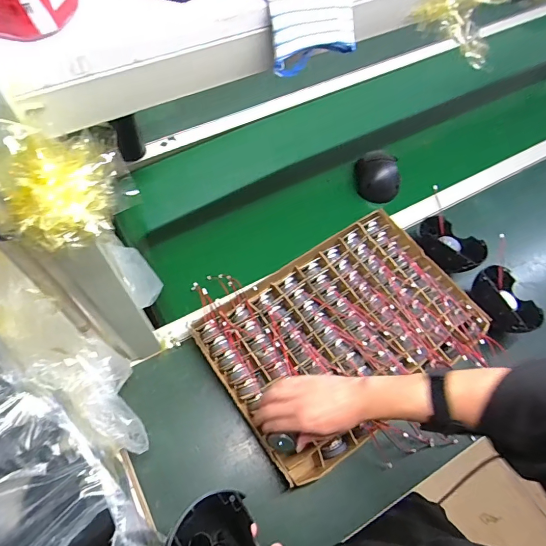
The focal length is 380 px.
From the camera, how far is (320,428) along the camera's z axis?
461 mm

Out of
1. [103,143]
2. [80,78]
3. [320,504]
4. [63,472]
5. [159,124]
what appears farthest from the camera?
[159,124]

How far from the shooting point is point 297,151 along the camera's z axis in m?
1.040

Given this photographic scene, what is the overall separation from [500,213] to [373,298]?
610mm

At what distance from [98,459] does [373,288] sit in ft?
1.710

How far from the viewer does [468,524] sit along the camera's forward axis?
127.3cm

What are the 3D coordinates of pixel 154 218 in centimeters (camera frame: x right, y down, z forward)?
(-28.1, -12.7, 88.0)

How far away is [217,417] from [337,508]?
23.7cm

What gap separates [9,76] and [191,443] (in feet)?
1.832

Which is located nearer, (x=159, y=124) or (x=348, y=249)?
(x=348, y=249)

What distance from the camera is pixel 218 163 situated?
36.76 inches

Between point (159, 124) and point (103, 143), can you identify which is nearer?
point (103, 143)

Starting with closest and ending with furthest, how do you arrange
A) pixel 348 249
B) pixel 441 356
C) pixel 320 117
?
pixel 441 356, pixel 348 249, pixel 320 117

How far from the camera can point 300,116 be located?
1.053 metres

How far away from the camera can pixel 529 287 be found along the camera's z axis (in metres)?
0.792

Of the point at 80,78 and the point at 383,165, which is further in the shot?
the point at 383,165

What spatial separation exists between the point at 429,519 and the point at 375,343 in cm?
25.9

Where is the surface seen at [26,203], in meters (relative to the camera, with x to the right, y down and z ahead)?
(-0.168, -0.047, 0.249)

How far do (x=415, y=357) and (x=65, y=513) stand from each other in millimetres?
562

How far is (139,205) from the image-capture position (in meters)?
0.866

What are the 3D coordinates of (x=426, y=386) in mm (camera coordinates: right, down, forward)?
(170, 127, 428)

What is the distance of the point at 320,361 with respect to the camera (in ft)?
2.089

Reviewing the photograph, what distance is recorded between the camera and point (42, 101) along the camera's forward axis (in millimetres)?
269
